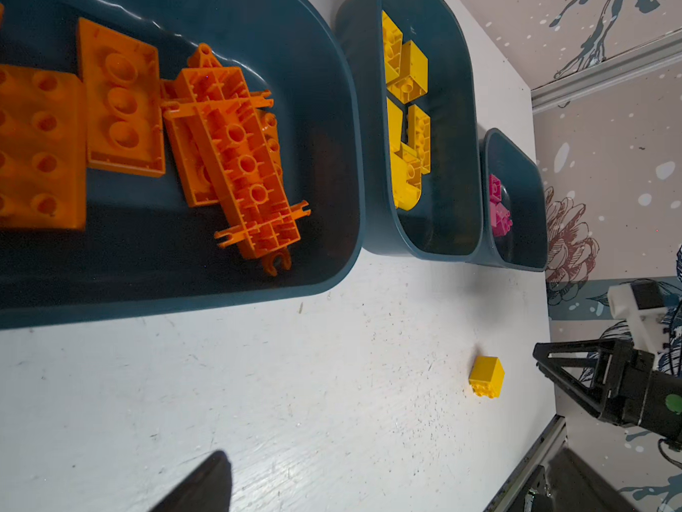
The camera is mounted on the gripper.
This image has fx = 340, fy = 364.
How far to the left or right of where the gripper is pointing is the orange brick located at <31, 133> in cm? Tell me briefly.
Something like 14.6cm left.
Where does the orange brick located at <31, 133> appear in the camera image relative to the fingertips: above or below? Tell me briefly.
In the camera image, the orange brick located at <31, 133> is above the fingertips.
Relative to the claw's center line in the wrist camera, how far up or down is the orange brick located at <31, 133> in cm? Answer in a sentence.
You need 7.2cm up.
